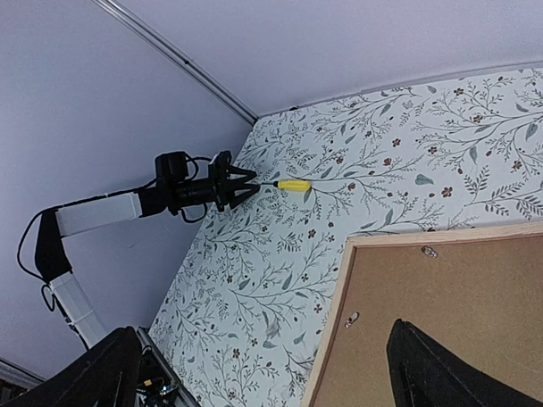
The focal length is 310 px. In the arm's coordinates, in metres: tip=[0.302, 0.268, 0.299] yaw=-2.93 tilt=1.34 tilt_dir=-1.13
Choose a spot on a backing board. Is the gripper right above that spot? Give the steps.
Backing board: pixel (455, 291)
Where the gripper would land: (448, 379)
Error right in the image ≈ 0.038 m
Error up in the image ≈ 0.091 m
Image right, in the arm's axes = (cos(yaw), sin(yaw)) = (cos(-2.93), sin(-2.93)) = (-0.978, -0.210)
Image up, in the arm's axes = (-sin(yaw), cos(yaw)) = (0.210, -0.978)
Move = error right × image right + error up × image up = 0.038 × (-0.978, -0.210) + 0.091 × (0.210, -0.978) = (-0.018, -0.097) m
New position = tip + move = (0.302, 0.268) + (-0.018, -0.097) = (0.284, 0.171) m
Distance to move = √((-0.018)² + (-0.097)²) = 0.099 m
Lined up (within 0.02 m)? 0.099 ≥ 0.02, so no
